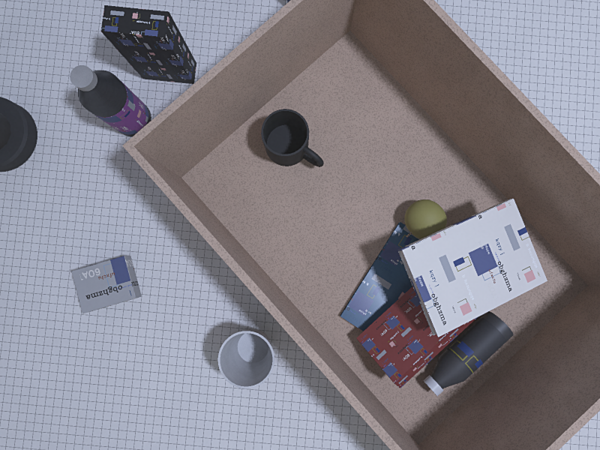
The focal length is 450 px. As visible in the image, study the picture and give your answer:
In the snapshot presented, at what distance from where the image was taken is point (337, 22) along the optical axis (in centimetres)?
69.9

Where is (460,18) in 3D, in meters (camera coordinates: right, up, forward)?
(0.276, 0.355, 0.780)

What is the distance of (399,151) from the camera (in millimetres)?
761

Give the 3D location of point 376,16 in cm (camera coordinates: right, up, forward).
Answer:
(11.3, 30.8, 67.3)

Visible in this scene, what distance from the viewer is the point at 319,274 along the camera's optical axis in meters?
0.747

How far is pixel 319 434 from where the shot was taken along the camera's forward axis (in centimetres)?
73.2

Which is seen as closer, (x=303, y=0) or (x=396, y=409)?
(x=303, y=0)

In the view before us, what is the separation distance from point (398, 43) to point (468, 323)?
0.429 metres

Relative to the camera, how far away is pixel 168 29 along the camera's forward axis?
0.616 meters

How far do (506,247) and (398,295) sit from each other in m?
0.180

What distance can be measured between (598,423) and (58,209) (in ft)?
3.117

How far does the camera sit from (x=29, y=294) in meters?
0.749

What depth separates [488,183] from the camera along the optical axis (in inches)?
29.81

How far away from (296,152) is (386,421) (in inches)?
15.57

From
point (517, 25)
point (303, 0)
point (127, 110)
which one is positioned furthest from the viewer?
point (517, 25)

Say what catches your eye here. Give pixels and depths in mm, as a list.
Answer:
- bottle (110, 100): 632 mm
- mug (288, 139): 759 mm
- book (472, 266): 633 mm
- box (149, 43): 632 mm

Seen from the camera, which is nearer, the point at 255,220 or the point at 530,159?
the point at 530,159

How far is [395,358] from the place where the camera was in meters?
0.663
